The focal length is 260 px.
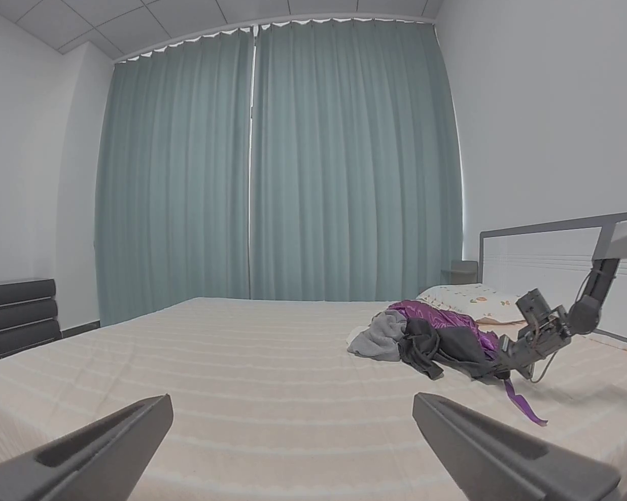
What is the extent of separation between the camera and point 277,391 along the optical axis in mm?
517

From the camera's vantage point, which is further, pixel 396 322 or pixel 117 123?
pixel 117 123

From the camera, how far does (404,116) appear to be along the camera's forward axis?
1992mm

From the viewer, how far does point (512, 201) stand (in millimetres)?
1321

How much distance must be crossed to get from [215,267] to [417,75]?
2373mm

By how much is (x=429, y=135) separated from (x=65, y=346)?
8.394 ft

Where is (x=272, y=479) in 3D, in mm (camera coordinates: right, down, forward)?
(-50, 307, 274)

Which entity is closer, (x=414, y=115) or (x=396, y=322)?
(x=396, y=322)

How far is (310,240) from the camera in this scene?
200.7 centimetres

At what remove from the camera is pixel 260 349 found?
0.769 m

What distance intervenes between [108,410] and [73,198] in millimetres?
2436

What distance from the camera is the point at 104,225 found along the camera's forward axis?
207.8cm

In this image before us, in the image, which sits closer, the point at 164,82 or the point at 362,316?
the point at 362,316

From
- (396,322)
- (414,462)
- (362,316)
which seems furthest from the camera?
(362,316)

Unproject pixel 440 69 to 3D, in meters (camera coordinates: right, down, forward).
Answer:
(1.132, -1.607, 1.974)

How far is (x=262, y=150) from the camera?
79.98 inches

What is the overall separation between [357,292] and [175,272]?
1.517 metres

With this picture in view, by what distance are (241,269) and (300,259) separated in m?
0.480

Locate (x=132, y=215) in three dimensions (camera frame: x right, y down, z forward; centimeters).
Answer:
(-163.9, -34.6, 207.3)

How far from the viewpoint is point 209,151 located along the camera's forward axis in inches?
80.83

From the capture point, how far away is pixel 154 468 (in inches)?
10.13

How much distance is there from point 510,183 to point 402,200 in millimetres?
804

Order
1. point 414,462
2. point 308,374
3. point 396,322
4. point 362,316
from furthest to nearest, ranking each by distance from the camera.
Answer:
point 362,316
point 396,322
point 308,374
point 414,462
